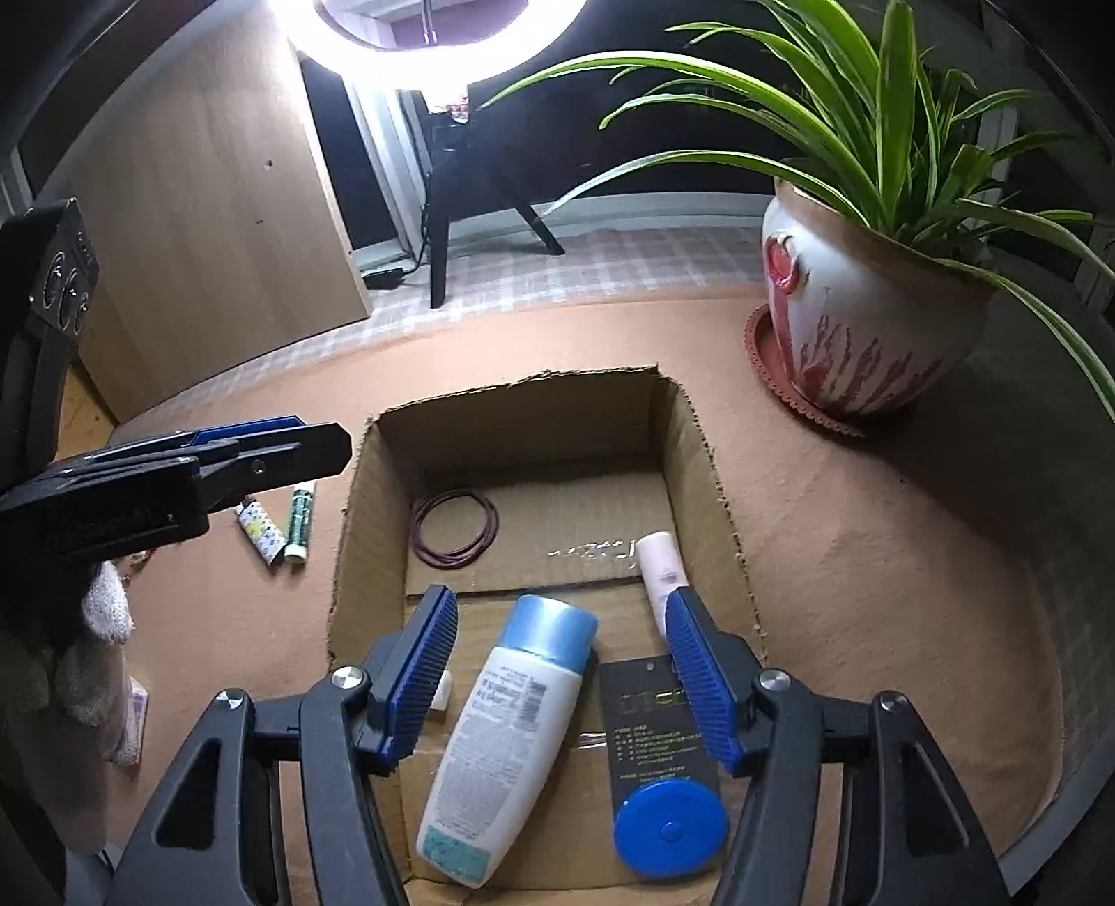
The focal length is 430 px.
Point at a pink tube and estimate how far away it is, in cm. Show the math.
Location: (659, 565)
Edges: (646, 591), (687, 578)
Apparent size = √((687 − 646)² + (591 − 578)²) = 43 px
Real size ≈ 2.1 cm
Distance from the camera = focal length × real size / apparent size = 430 × 2.1 / 43 = 21.0 cm
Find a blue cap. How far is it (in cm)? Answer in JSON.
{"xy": [548, 631], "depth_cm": 18.5}
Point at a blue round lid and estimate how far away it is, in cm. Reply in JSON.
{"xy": [670, 826], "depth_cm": 13.7}
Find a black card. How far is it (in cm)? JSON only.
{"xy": [652, 711], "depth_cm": 17.8}
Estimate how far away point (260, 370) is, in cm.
39.9
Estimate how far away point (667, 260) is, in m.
0.392
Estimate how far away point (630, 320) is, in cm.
33.7
